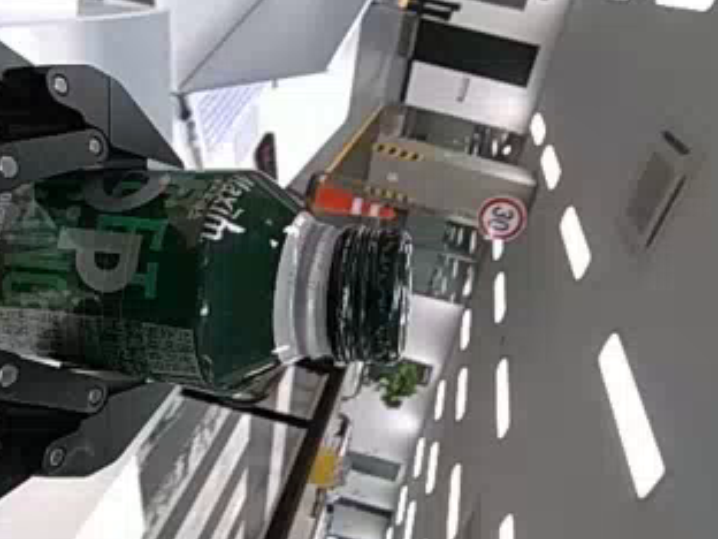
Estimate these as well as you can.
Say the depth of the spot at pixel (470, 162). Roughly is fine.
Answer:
817 cm from the camera.
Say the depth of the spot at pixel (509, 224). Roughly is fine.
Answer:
472 cm from the camera.
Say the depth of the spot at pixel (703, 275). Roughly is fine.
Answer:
282 cm from the camera.
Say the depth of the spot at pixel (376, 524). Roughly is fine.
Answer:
930 cm from the camera.
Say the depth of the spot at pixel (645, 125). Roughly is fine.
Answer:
421 cm from the camera.
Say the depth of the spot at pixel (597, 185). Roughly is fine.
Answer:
504 cm from the camera.
